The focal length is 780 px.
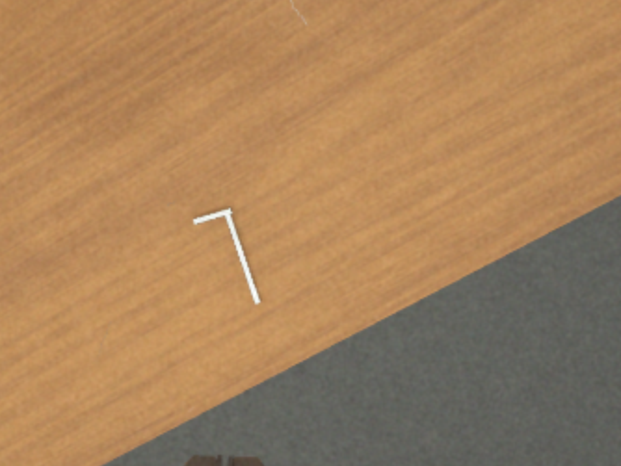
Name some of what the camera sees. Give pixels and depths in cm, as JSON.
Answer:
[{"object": "hex key", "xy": [237, 244], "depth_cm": 33.8}]

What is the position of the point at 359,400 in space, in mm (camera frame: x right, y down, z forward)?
(22, 75, 358)

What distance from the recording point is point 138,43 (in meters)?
0.321

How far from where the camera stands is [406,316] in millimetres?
347

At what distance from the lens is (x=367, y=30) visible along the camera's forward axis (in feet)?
1.037

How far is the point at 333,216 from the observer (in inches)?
13.24

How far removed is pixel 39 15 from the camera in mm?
320

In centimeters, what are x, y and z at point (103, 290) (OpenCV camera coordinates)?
(-9.4, 2.6, 35.0)

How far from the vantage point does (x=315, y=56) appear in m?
0.320

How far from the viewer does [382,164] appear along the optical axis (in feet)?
1.082

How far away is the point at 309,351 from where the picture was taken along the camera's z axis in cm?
35.3
